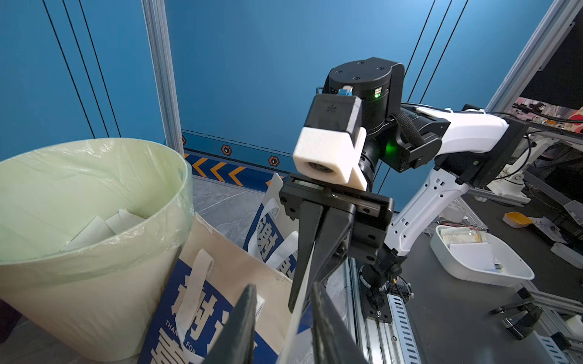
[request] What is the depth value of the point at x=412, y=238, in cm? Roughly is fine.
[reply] The distance from the camera to the point at x=412, y=238 is 45 cm.
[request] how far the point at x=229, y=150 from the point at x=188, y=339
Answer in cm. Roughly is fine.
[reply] As the crow flies, the point at x=229, y=150 to the point at x=188, y=339 is 62 cm.
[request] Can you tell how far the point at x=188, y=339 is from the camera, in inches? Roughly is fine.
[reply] The z-distance from the camera to the point at x=188, y=339 is 12 in.
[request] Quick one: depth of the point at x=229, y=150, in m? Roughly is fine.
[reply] Measured from the camera, the point at x=229, y=150 is 0.82 m away.
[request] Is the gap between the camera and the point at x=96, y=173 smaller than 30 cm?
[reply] Nope.
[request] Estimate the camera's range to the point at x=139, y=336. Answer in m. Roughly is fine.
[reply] The distance between the lens and the point at x=139, y=336 is 0.35 m.
